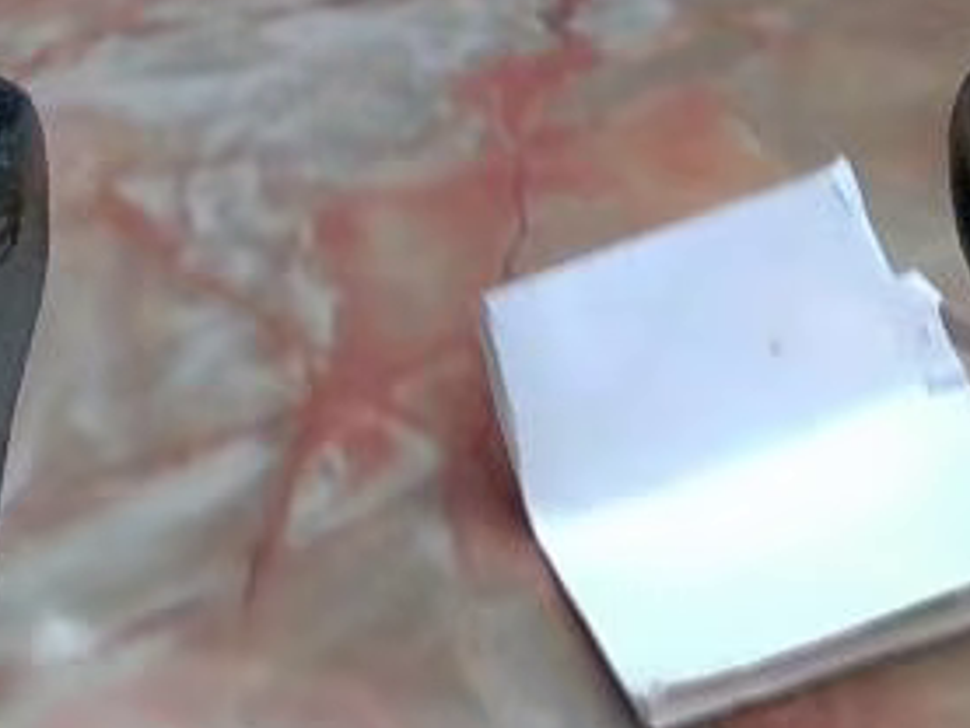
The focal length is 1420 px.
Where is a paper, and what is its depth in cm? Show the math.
Pixel: (754, 442)
Opposite edges: (694, 217), (859, 663)
Size in pixels = √((859 − 694)² + (663 − 217)²) = 476 px
Physical size ≈ 9.2 cm
Depth = focal length × physical size / size in pixels = 1420 × 9.2 / 476 = 27.4 cm
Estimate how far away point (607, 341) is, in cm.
28.4
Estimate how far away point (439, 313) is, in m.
0.361
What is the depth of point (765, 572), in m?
0.250
